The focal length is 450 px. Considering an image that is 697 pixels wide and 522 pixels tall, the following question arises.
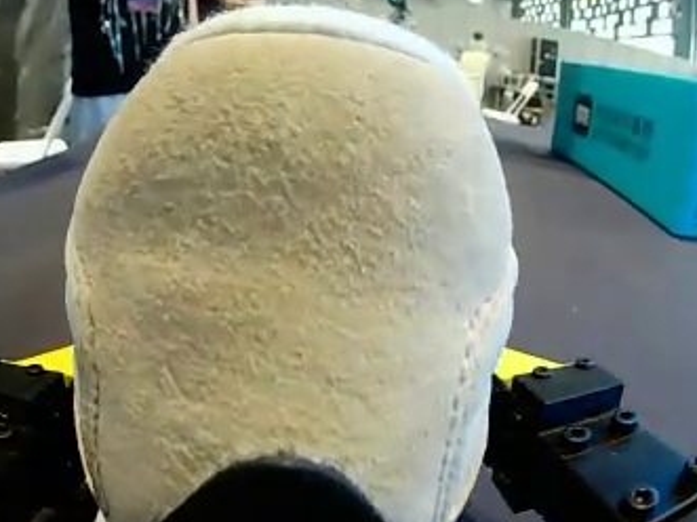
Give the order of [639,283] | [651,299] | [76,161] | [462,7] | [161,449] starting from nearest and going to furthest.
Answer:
[161,449]
[651,299]
[639,283]
[76,161]
[462,7]

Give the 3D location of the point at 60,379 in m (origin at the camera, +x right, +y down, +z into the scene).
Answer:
(-0.057, 0.027, 0.075)

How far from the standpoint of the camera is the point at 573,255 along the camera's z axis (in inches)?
11.42

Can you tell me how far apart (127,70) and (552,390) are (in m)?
1.135

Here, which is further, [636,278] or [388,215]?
[636,278]

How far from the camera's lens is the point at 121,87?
929 millimetres

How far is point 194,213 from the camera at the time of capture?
0.047 meters

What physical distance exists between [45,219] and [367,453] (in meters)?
0.302

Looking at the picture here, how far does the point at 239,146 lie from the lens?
4.6 centimetres

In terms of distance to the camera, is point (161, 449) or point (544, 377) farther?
point (544, 377)

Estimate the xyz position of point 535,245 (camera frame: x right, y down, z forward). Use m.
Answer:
(0.136, -0.007, 0.302)

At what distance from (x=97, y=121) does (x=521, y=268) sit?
104.2cm

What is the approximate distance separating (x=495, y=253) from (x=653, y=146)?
437 mm

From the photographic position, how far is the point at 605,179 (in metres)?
0.470

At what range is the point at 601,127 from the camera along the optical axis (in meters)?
0.474

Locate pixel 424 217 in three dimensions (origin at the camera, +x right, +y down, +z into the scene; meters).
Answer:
(0.009, -0.005, 0.050)

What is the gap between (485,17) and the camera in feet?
18.556

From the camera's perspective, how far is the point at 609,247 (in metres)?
0.306

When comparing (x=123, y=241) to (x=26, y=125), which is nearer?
(x=123, y=241)

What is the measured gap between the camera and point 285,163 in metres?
0.046

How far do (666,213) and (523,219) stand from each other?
0.530ft

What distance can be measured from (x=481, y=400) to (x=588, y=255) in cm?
28.3

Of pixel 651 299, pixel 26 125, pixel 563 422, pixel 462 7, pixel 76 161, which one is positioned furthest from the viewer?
pixel 462 7
